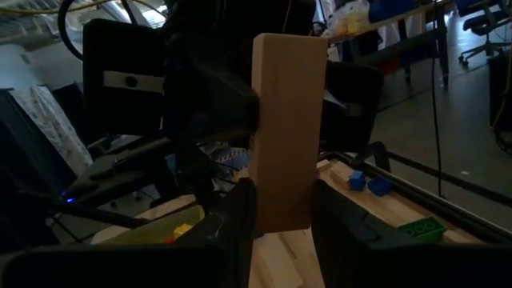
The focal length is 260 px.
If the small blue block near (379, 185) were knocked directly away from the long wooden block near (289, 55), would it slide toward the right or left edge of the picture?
right

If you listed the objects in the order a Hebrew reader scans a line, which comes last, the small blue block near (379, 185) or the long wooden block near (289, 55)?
the long wooden block

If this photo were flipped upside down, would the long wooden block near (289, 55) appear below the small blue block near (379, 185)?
yes

